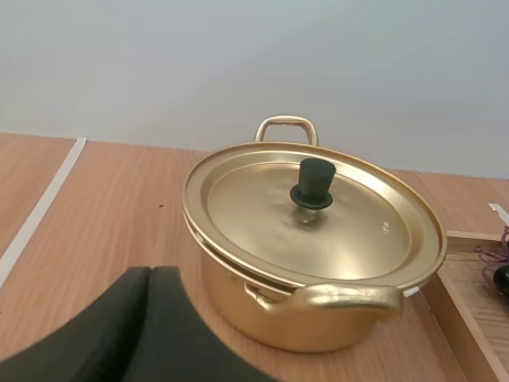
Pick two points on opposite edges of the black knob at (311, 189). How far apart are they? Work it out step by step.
Real span ≈ 3.4 cm
Edges: (310, 209), (315, 158)
Span in pixels = sqrt((315 - 310)^2 + (209 - 158)^2) = 51 px
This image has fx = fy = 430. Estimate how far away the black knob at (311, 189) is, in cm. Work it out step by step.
Distance = focal length * real span / span in pixels = 430 * 3.4 / 51 = 28.7 cm
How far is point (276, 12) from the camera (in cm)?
41.2
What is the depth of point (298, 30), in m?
0.420
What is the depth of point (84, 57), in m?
0.444
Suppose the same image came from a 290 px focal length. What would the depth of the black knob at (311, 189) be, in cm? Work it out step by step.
Distance = focal length * real span / span in pixels = 290 * 3.4 / 51 = 19.3 cm
